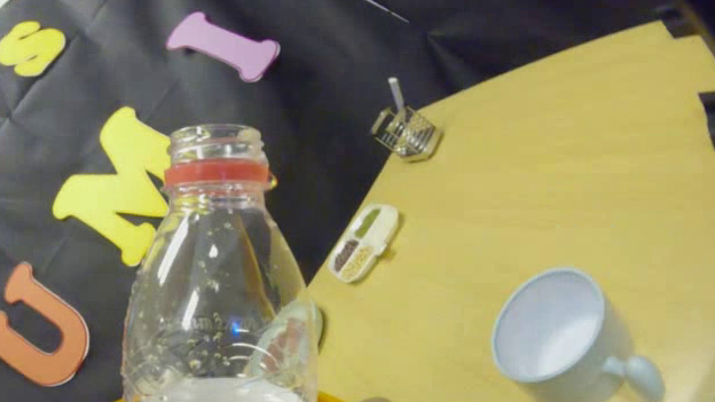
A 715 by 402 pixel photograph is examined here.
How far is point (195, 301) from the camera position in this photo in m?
0.081

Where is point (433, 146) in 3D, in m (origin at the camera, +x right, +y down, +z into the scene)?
(0.153, -0.122, 0.718)

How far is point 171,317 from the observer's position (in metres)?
0.078

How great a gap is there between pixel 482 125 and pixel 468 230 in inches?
10.12

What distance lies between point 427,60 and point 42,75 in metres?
1.101

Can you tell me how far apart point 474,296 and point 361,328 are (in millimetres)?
198

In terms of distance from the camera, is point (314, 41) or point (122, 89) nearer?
point (122, 89)

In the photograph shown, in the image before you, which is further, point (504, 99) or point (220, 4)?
point (220, 4)

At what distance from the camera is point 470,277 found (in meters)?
0.408

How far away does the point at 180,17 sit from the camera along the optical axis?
0.850 meters

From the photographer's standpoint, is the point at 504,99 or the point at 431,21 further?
the point at 431,21

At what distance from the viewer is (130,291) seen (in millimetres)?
702

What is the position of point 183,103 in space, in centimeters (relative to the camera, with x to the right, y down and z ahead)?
(-39.7, -28.5, 81.8)

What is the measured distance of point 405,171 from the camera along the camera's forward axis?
0.804 metres

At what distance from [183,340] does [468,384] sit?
0.297 meters

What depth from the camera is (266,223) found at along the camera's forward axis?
9.9 centimetres

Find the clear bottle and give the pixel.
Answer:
(220,364)

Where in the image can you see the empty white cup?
(564, 339)

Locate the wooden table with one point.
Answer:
[597,167]

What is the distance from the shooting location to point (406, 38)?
1047mm
